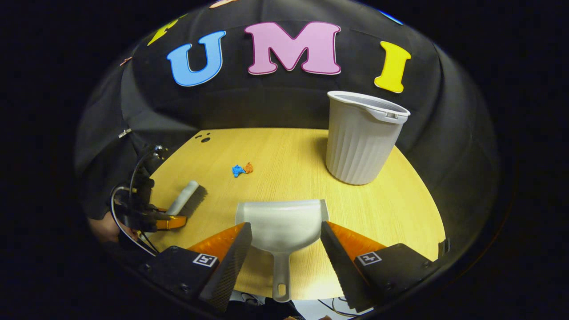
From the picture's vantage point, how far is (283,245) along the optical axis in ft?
0.784

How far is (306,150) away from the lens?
516 millimetres

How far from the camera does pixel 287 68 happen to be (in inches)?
16.78

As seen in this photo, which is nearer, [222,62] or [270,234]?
[270,234]

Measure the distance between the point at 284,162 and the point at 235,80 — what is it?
43.5 cm

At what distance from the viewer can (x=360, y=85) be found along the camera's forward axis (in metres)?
0.435

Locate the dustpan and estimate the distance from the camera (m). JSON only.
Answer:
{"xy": [280, 220], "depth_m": 0.287}

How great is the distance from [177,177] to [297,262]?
1.571ft

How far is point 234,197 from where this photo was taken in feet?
1.133

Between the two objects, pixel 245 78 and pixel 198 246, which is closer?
pixel 198 246

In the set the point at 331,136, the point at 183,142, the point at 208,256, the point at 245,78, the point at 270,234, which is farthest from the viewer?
the point at 183,142

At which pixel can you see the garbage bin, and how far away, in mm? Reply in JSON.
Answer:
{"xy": [362, 138], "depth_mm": 267}

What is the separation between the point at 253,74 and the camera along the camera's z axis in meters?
0.451

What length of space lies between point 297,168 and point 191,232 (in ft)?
1.191

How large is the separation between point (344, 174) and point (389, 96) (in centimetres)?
48.1

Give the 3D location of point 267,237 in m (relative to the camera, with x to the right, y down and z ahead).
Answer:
(-0.035, 0.171, 0.254)

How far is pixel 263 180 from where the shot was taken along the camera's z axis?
1.304 feet

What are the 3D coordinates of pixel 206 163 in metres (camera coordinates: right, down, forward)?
(-0.288, 0.001, 0.463)

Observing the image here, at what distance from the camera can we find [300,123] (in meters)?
0.626
